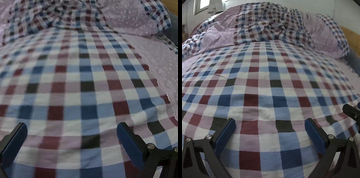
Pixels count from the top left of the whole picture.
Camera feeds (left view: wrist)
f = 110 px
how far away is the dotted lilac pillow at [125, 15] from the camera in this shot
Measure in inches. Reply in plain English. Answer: Depth: 17.1 inches.
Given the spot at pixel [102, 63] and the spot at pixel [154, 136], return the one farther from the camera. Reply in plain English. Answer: The spot at pixel [102, 63] sits farther back.
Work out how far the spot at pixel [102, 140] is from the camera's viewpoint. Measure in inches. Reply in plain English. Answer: It's roughly 4.8 inches from the lens.
